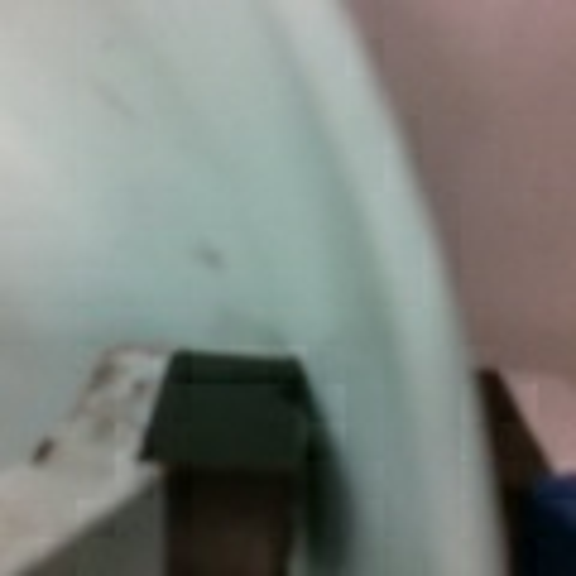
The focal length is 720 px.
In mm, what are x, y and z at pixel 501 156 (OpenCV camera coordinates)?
(21, -17, 79)

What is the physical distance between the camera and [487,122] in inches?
3.09

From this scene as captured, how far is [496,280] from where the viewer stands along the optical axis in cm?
8.3

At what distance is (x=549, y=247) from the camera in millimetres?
81

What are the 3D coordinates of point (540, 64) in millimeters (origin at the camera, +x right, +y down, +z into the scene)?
(24, -26, 77)

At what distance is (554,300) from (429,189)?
1.9cm

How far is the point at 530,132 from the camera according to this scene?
79 millimetres

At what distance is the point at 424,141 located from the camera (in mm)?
80

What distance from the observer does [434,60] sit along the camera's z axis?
0.254 ft

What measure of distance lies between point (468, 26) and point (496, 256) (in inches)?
0.97

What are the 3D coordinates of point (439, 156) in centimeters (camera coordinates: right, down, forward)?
(1.4, -1.7, 8.0)

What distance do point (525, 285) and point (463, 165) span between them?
0.01 meters

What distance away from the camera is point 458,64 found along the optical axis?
77mm

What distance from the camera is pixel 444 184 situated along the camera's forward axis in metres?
0.08

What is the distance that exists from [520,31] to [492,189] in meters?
0.02

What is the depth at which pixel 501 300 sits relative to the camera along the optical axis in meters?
0.08
